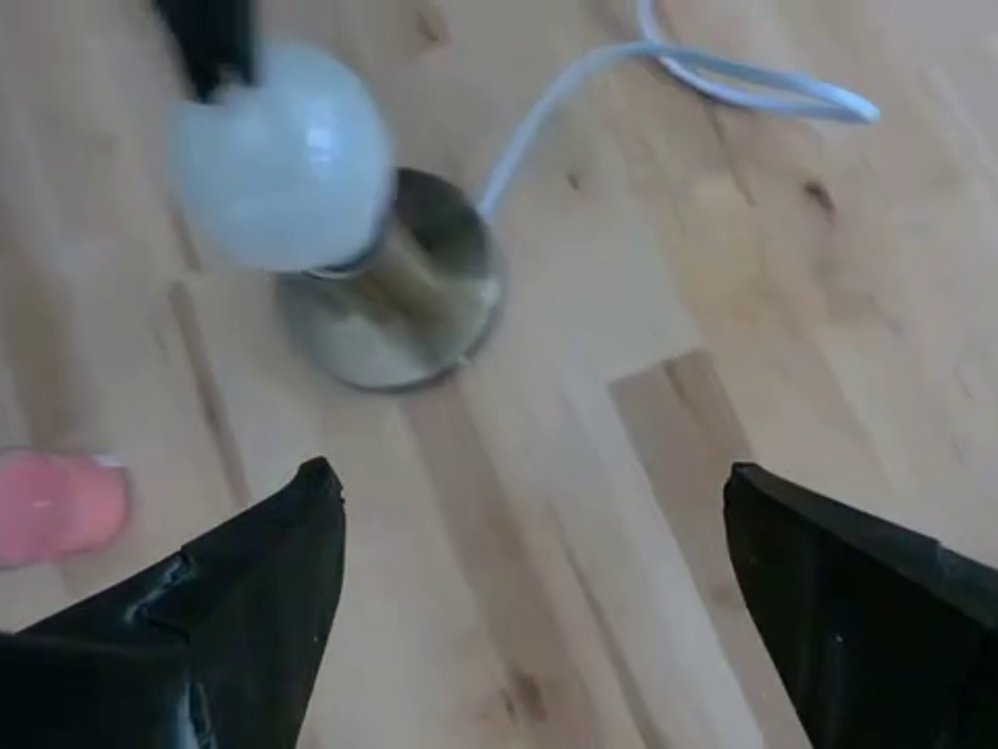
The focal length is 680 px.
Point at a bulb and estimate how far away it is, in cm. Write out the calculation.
Pixel: (281, 152)
Edges: (198, 230), (375, 106)
Apparent size = √((375 - 198)² + (230 - 106)²) = 216 px
True size ≈ 5.4 cm
Distance = focal length · true size / apparent size = 680 · 5.4 / 216 = 17.0 cm
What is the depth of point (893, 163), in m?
0.281
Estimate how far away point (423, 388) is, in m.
0.299
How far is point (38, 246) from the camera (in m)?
0.337
